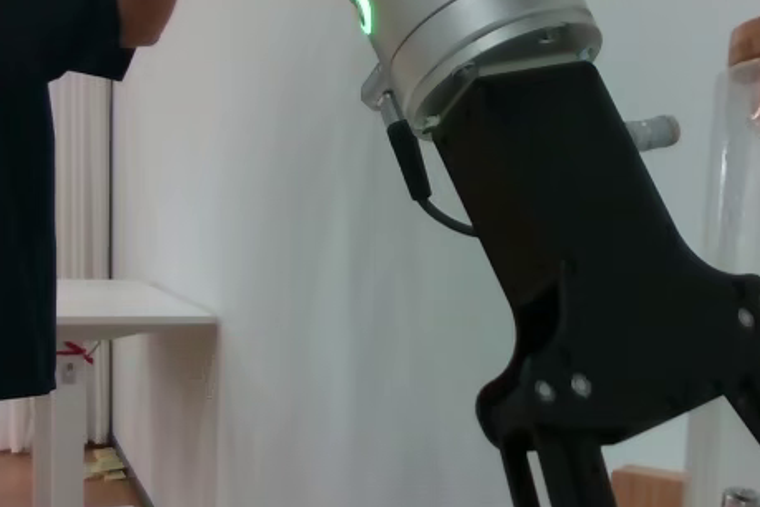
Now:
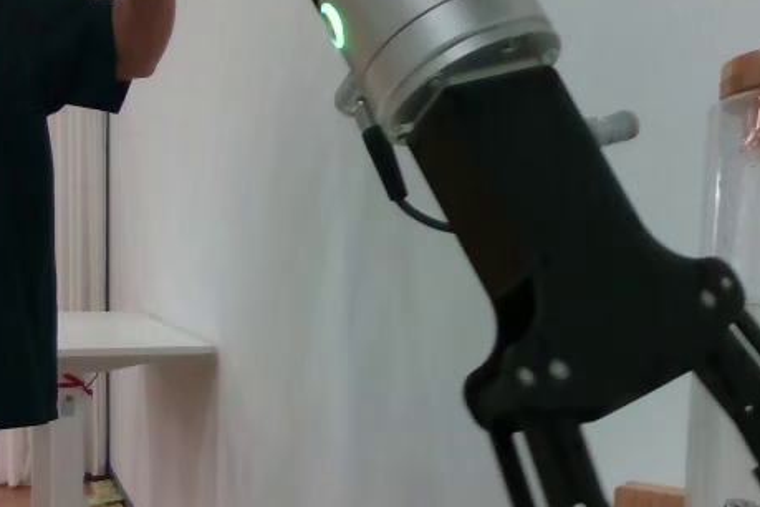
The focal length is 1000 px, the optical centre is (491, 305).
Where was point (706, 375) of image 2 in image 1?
moved
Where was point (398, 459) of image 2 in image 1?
[397, 434]
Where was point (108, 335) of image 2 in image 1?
[109, 303]
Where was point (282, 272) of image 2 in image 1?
[283, 243]
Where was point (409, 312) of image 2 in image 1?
[410, 285]
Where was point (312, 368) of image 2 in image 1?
[312, 340]
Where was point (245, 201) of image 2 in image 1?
[247, 170]
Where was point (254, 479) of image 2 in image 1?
[254, 450]
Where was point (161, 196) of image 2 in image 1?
[163, 164]
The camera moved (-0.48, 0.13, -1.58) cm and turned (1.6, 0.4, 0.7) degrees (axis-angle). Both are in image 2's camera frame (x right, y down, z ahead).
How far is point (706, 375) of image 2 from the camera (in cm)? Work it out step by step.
Same point in image 1: it moved, so can't triangulate
Estimated depth ≈ 33.0 cm
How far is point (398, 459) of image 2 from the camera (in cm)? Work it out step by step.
Same point in image 1: (397, 434)
Lens distortion: small
Corrected for the turn = (397, 434) rotated by (-1.6, -0.4, -0.7) degrees = (391, 464)
Disparity in x = 391 − 398 = -7 px, too small to triangulate
Estimated depth ≈ 111.2 cm
